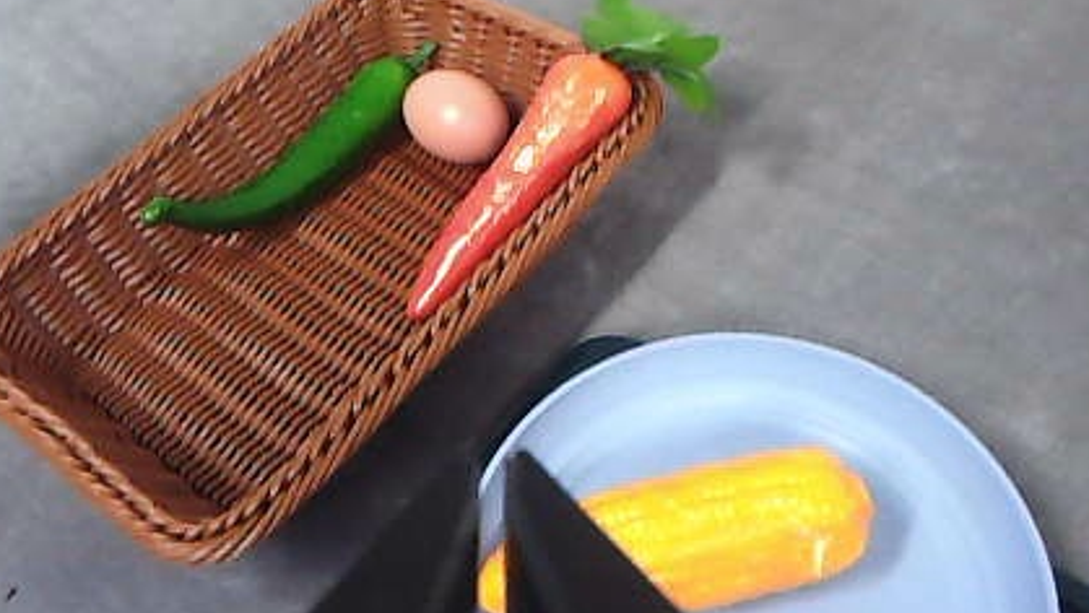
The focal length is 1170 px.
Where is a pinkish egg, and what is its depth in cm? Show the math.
Position in the image: (456, 115)
Opposite edges: (456, 71), (456, 162)
Size in the image = 162 - 71 = 91 px
Actual size ≈ 4.4 cm
Distance from the camera = focal length × actual size / size in the image = 1170 × 4.4 / 91 = 56.6 cm
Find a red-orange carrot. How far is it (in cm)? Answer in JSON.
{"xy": [583, 92], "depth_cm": 49.8}
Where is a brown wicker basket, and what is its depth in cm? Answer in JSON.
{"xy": [196, 375], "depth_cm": 51.4}
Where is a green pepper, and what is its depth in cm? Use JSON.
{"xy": [328, 149], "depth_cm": 56.3}
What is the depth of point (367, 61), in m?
0.612
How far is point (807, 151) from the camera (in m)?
0.568
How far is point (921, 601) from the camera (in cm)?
40.8
